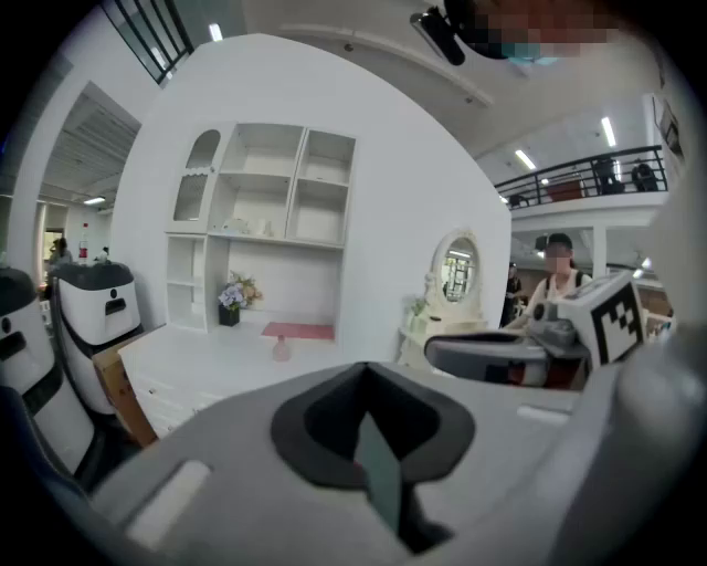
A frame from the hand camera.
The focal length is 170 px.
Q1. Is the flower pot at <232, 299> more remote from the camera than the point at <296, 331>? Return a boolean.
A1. False

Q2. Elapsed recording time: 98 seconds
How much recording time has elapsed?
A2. 98 seconds

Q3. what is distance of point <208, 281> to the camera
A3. 0.686 meters

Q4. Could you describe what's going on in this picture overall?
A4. A fisheye view shows a large indoor space with a white desk and shelving unit against a white wall, decorated with a few small items. White and black machines stand on the left, while a person in a dark cap is on the right near a device with a black and white marker pattern. A railed upper level and ceiling lights are visible in the background.

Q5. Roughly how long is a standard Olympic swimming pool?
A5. A standard Olympic swimming pool is 50 metres long.

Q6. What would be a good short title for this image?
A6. White furniture in a robot workspace

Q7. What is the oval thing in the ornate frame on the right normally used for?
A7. It is a mirror, normally used for looking at your own reflection.

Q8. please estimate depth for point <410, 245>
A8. 1.174 meters

